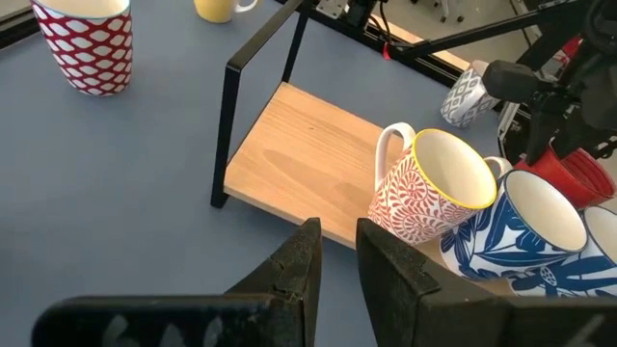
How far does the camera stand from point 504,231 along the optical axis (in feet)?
0.875

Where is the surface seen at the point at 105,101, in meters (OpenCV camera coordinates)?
(-0.245, -0.089, 0.369)

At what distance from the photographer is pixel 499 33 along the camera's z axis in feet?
2.017

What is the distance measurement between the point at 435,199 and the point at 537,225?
11.1 cm

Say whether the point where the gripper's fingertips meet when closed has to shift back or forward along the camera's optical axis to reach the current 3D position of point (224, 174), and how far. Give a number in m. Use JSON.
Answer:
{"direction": "forward", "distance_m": 0.184}

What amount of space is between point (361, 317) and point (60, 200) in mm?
311

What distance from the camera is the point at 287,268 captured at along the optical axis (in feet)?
0.225

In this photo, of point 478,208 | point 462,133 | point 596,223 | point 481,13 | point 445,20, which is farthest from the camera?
point 481,13

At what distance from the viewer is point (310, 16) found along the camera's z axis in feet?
2.182

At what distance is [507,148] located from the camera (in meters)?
0.739

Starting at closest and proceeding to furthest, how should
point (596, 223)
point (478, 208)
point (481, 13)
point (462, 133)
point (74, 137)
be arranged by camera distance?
point (478, 208) < point (596, 223) < point (74, 137) < point (462, 133) < point (481, 13)

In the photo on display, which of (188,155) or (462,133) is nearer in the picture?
(188,155)

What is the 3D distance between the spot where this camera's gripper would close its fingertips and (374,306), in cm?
3.1

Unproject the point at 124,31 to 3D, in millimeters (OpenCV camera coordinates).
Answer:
(-197, -154, 328)

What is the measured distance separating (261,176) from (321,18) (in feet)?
1.590

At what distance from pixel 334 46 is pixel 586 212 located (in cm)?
49.4

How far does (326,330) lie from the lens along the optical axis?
0.978 ft

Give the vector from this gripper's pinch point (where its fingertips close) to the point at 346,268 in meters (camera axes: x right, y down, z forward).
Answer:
(0.029, 0.082, 0.233)

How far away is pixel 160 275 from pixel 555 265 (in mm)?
369

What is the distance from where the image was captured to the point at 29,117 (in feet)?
1.072

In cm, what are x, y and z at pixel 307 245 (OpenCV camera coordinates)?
(-0.1, 1.8, 8.1)

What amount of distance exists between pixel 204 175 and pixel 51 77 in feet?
0.718

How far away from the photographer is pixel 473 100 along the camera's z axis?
55.1cm

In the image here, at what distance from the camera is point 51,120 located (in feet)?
1.090

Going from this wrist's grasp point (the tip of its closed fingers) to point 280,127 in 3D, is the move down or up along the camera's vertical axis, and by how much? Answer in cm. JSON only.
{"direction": "up", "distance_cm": 7.8}

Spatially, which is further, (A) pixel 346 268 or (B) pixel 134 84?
(B) pixel 134 84

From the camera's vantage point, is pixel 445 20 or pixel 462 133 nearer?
pixel 462 133
